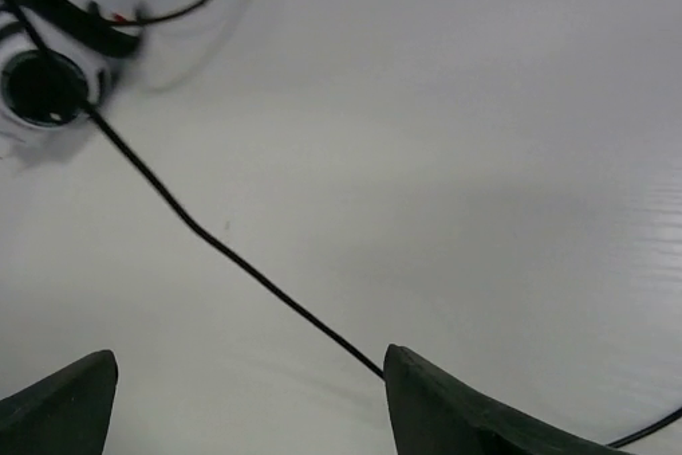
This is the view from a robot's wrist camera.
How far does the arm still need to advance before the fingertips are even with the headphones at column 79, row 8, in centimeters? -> 31.1 centimeters.
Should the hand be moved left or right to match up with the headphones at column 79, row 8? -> Left.
